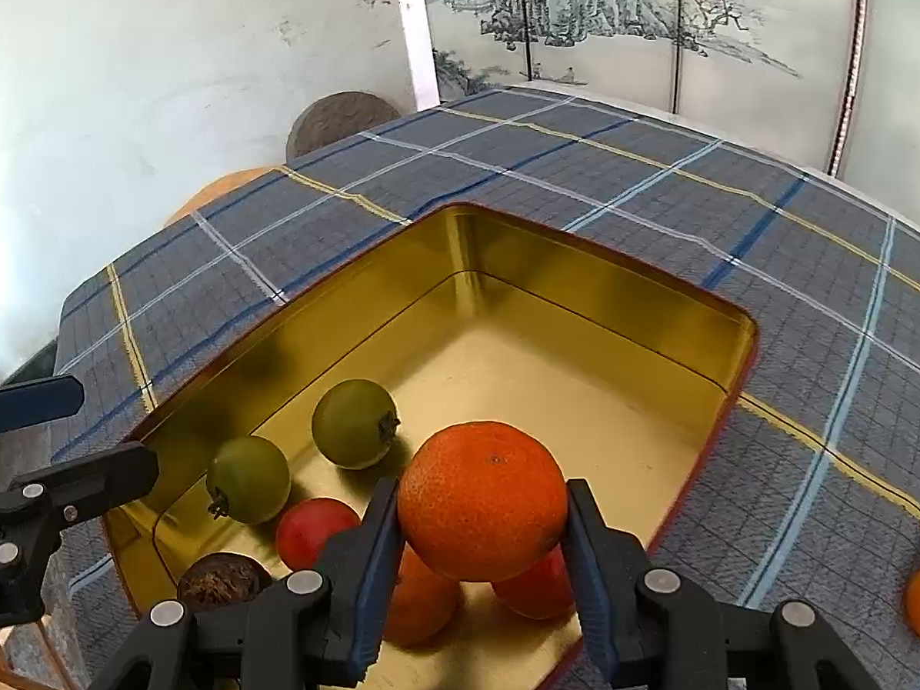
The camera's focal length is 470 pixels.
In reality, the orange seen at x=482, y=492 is 3.7 cm wide.
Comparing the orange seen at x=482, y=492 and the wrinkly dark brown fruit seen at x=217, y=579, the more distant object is the wrinkly dark brown fruit.
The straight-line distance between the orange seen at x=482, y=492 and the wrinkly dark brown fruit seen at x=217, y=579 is 11.1 cm.
